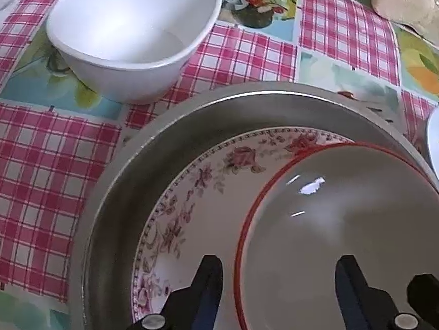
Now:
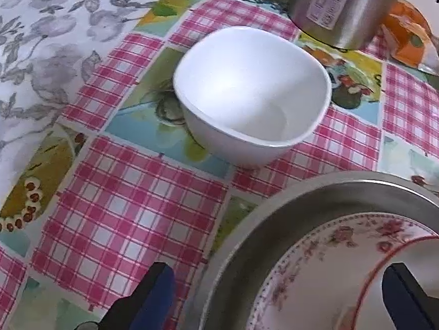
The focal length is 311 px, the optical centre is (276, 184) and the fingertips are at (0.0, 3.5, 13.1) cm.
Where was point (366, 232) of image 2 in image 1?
[272, 153]
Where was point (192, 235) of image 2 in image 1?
[86, 187]
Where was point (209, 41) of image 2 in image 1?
out of view
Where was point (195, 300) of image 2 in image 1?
[77, 255]
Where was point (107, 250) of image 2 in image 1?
[8, 221]
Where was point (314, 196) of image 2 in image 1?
[202, 117]
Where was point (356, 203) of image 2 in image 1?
[258, 120]
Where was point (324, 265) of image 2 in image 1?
[224, 197]
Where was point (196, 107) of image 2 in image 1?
[73, 48]
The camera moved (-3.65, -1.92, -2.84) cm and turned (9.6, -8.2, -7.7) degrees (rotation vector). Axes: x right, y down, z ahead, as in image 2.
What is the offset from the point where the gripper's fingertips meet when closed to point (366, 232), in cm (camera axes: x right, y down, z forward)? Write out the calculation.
Same point in image 1: (272, 153)
Lens distortion: too large to triangulate
Depth by eye ~ 20.0 cm
Right of the camera ~ 6.0 cm
Down from the camera ~ 3.2 cm
From the fingertips = (right, down, depth) - fingertips = (6.0, 3.2, 20.0) - (0.0, 3.5, 13.1) = (6.0, -0.3, 6.9) cm
Would the fingertips close on that exact spot? no
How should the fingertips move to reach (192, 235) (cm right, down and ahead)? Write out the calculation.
Same point in image 1: (86, 187)
Lens distortion: too large to triangulate
Depth by eye ~ 21.7 cm
Right of the camera ~ -6.1 cm
Down from the camera ~ 3.7 cm
From the fingertips = (right, down, depth) - fingertips = (-6.1, 3.7, 21.7) - (0.0, 3.5, 13.1) = (-6.1, 0.2, 8.6) cm
Would the fingertips close on that exact spot? no
